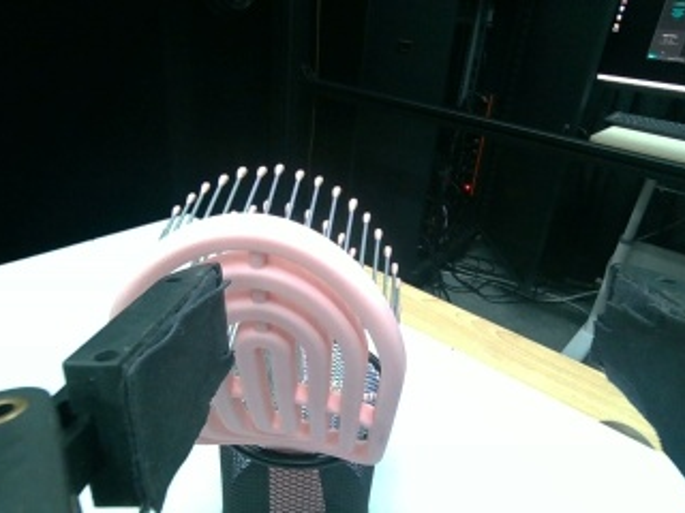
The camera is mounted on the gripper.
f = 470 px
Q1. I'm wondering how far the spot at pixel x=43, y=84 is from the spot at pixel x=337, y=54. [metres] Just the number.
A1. 0.809

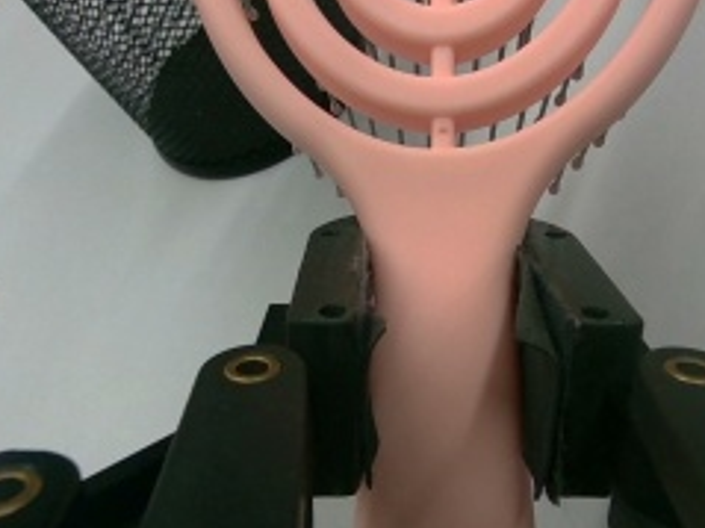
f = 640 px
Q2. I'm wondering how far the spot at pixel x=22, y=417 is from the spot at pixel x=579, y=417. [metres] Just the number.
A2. 0.181

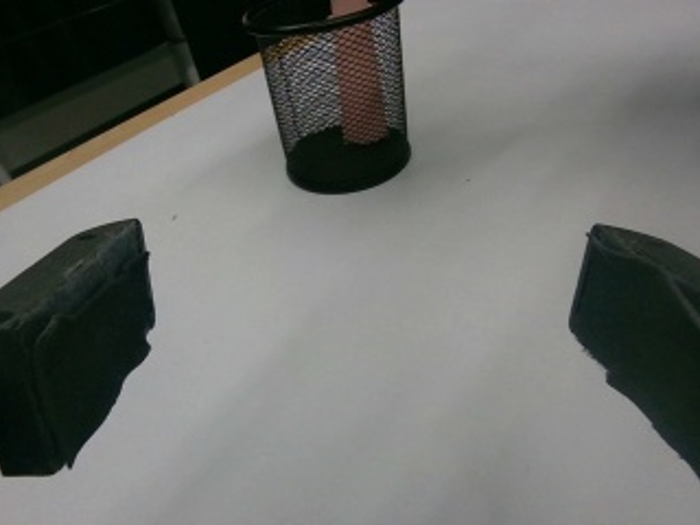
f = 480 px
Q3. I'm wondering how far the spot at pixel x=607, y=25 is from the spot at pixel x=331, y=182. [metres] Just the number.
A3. 0.348

